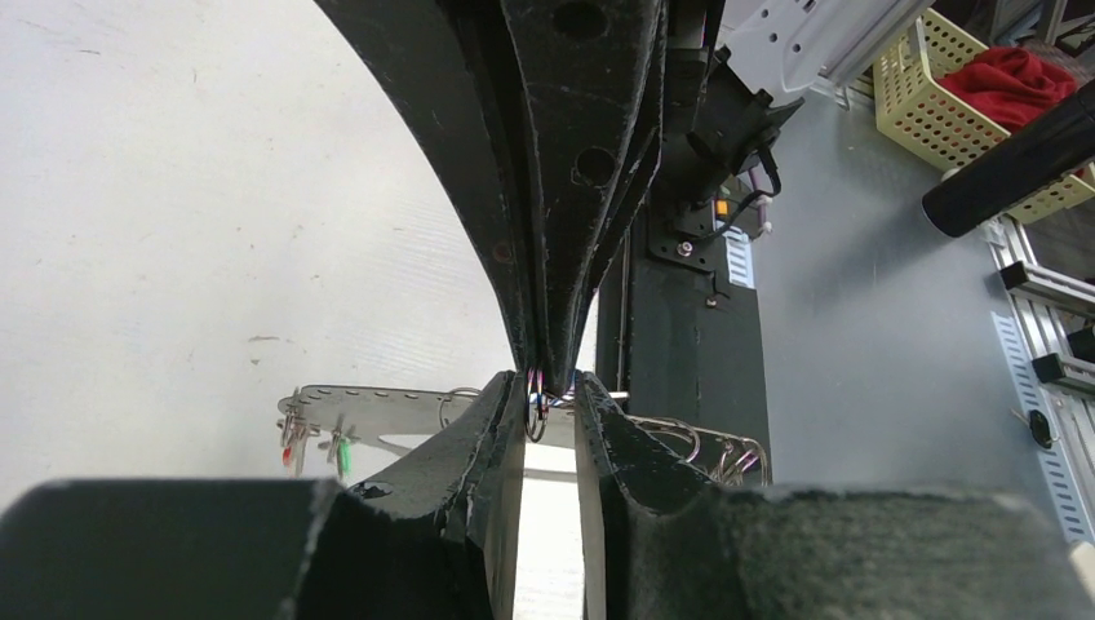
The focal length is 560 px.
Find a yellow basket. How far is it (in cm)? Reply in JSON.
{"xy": [929, 122], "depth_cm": 70.3}
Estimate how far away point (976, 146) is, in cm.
70.5
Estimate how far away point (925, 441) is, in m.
0.52
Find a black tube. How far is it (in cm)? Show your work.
Pixel: (1047, 149)
Edge pixels: (1004, 140), (1038, 189)
Span in pixels = √((1038 − 1004)² + (189 − 140)²) = 60 px
Real span ≈ 6.5 cm
Depth = focal length × real span ÷ span in pixels = 560 × 6.5 ÷ 60 = 60.7 cm
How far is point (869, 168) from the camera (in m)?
0.69
